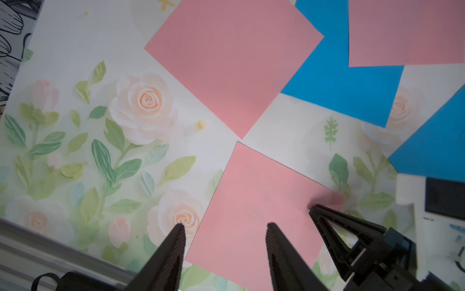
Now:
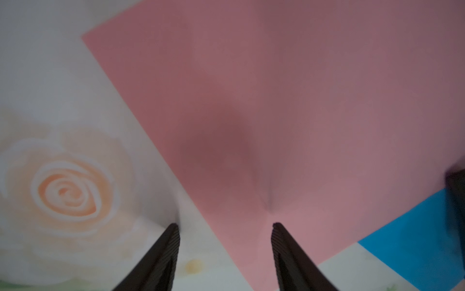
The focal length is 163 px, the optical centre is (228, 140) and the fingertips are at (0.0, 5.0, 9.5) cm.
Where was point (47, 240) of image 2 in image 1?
[145, 121]
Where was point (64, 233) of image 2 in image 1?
[149, 117]
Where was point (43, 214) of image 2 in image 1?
[142, 110]
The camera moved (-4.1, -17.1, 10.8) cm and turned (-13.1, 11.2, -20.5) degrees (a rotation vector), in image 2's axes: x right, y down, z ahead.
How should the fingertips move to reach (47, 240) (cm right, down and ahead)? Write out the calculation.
Same point in image 1: (145, 121)
Lens distortion: small
With the camera's turn undone = (145, 121) rotated by (13.1, -11.2, 20.5) degrees = (114, 35)
Disparity in y = 35 − 240 = -205 px
Pixels from centre = 35 − 140 = -105 px
Depth = (focal length × move down − pixels from centre × move ahead) / disparity = (163 × (-17.1) − (-105) × 10.8) / (-205) = (-2787.3 − (-1134)) / (-205) = -1653.3 / (-205) = 8.1 cm
Right of the camera ≈ -9.0 cm
Down from the camera ≈ 4.7 cm
From the fingertips = (right, down, depth) − fingertips = (-9.0, 4.7, 8.1) − (0.0, 5.0, 9.5) = (-9.0, -0.3, -1.4) cm
Would closing now pinch that exact spot? no
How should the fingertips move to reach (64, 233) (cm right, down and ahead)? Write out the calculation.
Same point in image 1: (149, 117)
Lens distortion: small
With the camera's turn undone = (149, 117) rotated by (13.1, -11.2, 20.5) degrees = (120, 32)
Disparity in y = 32 − 233 = -201 px
Pixels from centre = 32 − 140 = -108 px
Depth = (focal length × move down − pixels from centre × move ahead) / disparity = (163 × (-17.1) − (-108) × 10.8) / (-201) = (-2787.3 − (-1166.4)) / (-201) = -1620.9 / (-201) = 8.1 cm
Right of the camera ≈ -8.1 cm
Down from the camera ≈ 4.3 cm
From the fingertips = (right, down, depth) − fingertips = (-8.1, 4.3, 8.1) − (0.0, 5.0, 9.5) = (-8.1, -0.7, -1.4) cm
Would closing now pinch that exact spot? no
